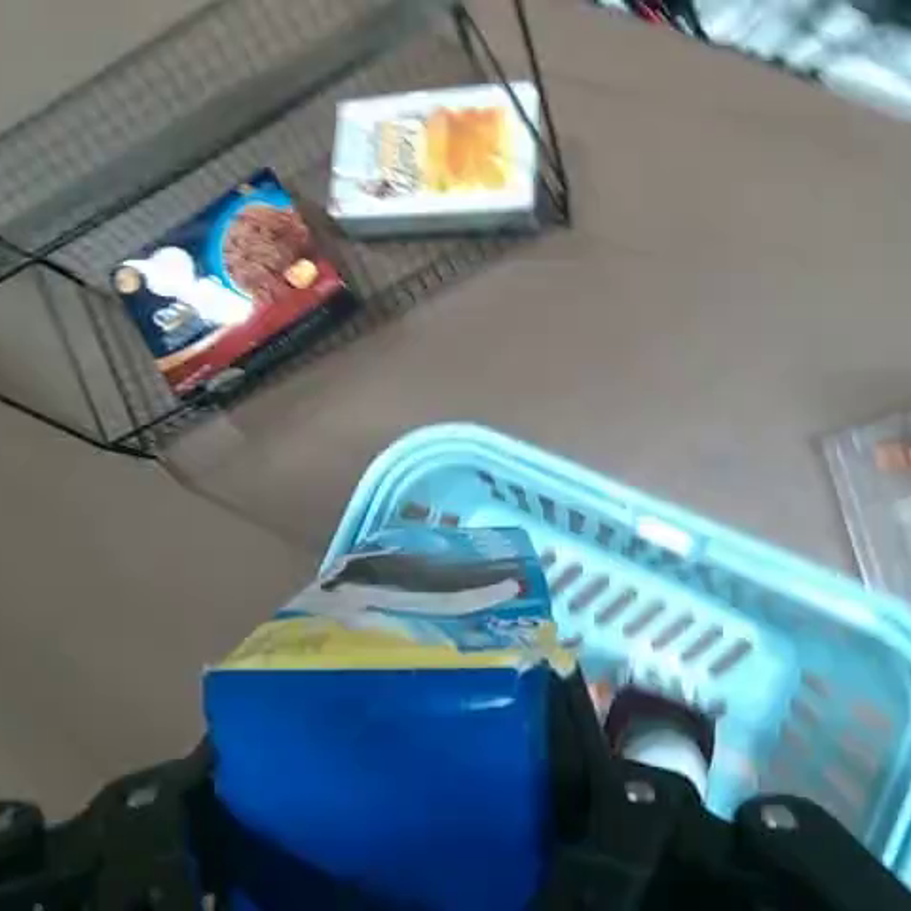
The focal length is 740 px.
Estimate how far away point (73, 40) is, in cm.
69.0
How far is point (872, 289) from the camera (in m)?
0.535
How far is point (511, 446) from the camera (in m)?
0.387
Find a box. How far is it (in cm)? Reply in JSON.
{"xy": [426, 162], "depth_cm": 55.7}
